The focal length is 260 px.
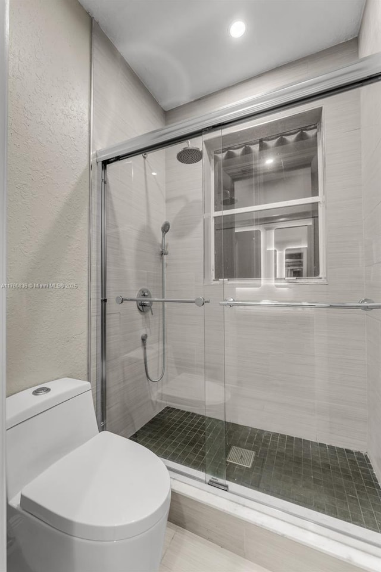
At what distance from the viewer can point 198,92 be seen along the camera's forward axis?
6.20ft

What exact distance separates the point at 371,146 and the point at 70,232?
154cm

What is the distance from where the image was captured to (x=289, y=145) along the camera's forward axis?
1.49m

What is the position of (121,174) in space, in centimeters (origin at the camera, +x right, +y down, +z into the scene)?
(-40, -65, 149)

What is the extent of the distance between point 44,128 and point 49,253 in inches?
21.7

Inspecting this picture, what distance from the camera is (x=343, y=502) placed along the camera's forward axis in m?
1.07

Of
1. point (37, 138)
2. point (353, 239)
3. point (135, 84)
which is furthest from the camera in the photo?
point (135, 84)

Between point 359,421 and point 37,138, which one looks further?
point 359,421

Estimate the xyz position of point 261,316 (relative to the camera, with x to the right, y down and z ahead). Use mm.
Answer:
(443, 189, 1613)

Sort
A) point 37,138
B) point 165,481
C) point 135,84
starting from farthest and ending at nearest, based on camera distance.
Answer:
point 135,84 > point 37,138 > point 165,481

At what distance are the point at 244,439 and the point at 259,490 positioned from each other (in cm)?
34

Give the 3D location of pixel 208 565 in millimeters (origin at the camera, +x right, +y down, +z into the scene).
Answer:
(65, 1029, 946)

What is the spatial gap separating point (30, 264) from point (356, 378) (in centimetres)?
172

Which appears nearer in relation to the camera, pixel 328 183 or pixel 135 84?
pixel 328 183

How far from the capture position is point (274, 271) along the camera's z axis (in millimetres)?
1560

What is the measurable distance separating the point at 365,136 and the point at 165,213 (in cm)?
111

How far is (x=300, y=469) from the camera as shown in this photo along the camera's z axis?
4.14ft

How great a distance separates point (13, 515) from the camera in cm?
79

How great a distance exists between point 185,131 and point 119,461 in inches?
57.1

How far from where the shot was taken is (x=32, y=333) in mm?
1073

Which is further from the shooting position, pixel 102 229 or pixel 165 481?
pixel 102 229

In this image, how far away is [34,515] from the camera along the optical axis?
2.47ft

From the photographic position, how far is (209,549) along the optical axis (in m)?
1.00
